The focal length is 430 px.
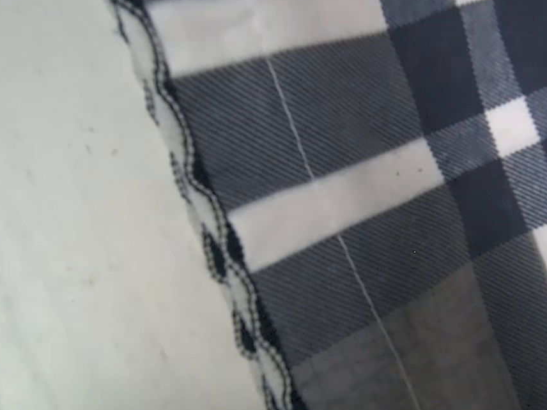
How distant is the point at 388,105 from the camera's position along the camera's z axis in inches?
4.38

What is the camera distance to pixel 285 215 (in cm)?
10.4

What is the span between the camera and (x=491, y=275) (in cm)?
11.3

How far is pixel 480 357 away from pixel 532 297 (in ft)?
0.080

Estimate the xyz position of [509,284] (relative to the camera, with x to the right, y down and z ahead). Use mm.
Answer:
(69, 22, 113)

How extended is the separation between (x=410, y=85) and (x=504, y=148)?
34mm

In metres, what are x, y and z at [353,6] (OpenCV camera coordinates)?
(0.021, -0.048, 0.110)

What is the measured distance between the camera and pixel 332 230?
10.6 cm

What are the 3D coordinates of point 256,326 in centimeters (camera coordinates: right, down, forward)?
(-0.3, 2.6, 10.3)

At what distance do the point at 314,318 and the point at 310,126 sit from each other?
0.142 ft

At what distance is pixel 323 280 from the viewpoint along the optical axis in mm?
104

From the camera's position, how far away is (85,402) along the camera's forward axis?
100 millimetres

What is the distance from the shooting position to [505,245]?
0.114m

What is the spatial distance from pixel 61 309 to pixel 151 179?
0.030m

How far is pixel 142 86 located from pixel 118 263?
0.119ft

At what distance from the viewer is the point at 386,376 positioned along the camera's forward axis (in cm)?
10.4

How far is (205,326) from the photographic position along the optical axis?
0.105 meters
